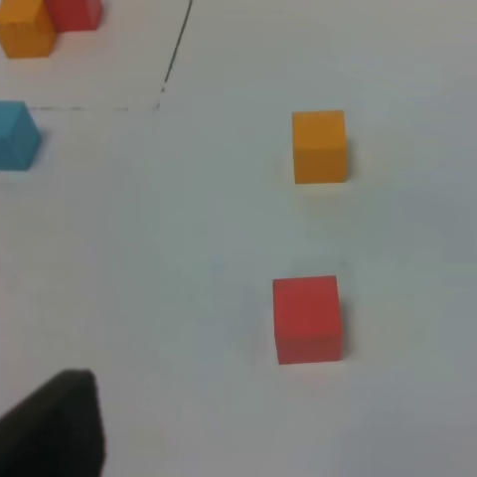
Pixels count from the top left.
If this photo were mirrored horizontally, which would appear on the right, the orange block @ [319, 146] or the teal-blue block @ [4, 134]? -> The teal-blue block.
Turning the picture 90 degrees clockwise into portrait, which half would hold the orange block @ [319, 146], the top or bottom? -> Bottom.
If I push the teal-blue block @ [4, 134] from its left side, will it move toward the centre or away from the centre of the photo? -> Toward the centre.
If a level laser beam moves upward across the image from its bottom, which of the red block @ [307, 318] or the teal-blue block @ [4, 134] does it cross first? -> The red block.
